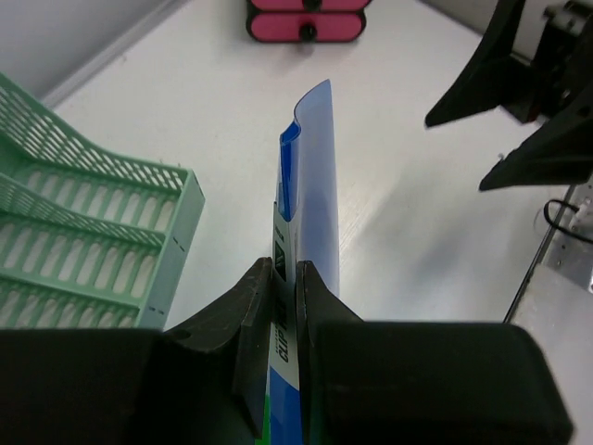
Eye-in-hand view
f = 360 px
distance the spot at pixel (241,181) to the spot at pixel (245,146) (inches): 2.3
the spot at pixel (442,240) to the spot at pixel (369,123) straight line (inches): 8.3
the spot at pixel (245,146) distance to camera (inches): 21.0
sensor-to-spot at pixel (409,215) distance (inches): 20.4
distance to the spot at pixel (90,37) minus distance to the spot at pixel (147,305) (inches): 8.4
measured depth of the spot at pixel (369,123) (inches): 22.2
